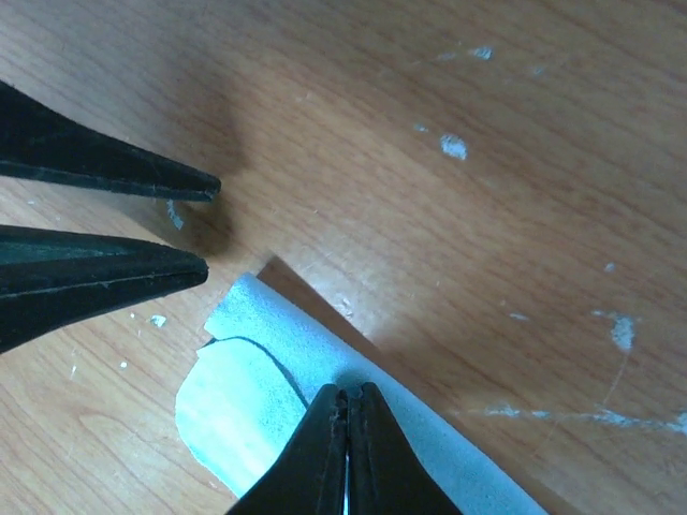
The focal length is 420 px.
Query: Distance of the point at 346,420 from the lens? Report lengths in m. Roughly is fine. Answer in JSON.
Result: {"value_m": 0.08}
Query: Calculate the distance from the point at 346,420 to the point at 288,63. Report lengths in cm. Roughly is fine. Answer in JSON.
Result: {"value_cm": 8}
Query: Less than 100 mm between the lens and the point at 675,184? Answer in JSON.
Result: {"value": true}
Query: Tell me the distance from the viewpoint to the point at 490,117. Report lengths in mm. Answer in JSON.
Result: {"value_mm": 82}
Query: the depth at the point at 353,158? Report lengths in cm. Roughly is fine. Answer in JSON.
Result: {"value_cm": 9}
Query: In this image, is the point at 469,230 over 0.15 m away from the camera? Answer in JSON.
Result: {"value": false}
